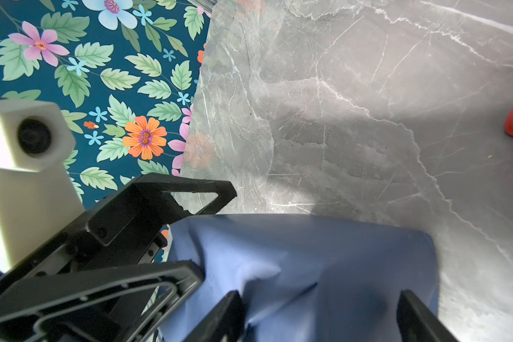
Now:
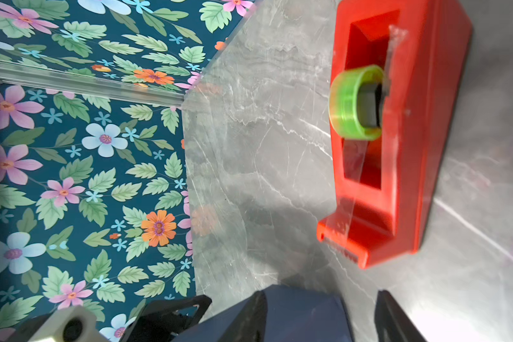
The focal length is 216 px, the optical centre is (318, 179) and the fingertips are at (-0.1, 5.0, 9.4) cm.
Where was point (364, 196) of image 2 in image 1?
out of view
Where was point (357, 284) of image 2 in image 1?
[468, 221]
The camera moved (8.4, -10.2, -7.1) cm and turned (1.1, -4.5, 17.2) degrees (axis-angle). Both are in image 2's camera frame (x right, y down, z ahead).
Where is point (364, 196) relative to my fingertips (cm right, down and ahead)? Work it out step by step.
Same point in image 1: out of view, so can't triangulate
Depth by eye ≈ 14.2 cm
Right of the camera = (x − centre x) × depth / focal length = (364 − 318) × 14.2 / 216 = 3.0 cm
Down from the camera = (y − centre y) × depth / focal length = (196 − 179) × 14.2 / 216 = 1.1 cm
From the fingertips = (right, down, depth) − fingertips = (3.0, 1.1, 14.2) − (-0.1, 5.0, 9.4) = (3.1, -3.9, 4.8) cm
Between the fingers? no
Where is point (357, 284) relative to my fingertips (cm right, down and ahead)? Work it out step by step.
Same point in image 1: (468, 221)
Lens distortion: small
Without the rotation = (468, 221) rotated by (-1.1, 4.5, -17.2) degrees = (502, 176)
Parallax in x = 502 − 357 = 145 px
Pixels from centre = 502 − 318 = 184 px
Depth = (focal length × move right − pixels from centre × move ahead) / parallax = (216 × 8.4 − 184 × (-7.1)) / 145 = (1814.4 − (-1306.4)) / 145 = 3120.8 / 145 = 21.5 cm
Right of the camera ≈ 3.8 cm
Down from the camera ≈ 9.9 cm
From the fingertips = (right, down, depth) − fingertips = (3.8, 9.9, 21.5) − (-0.1, 5.0, 9.4) = (3.9, 4.9, 12.1) cm
Between the fingers? no
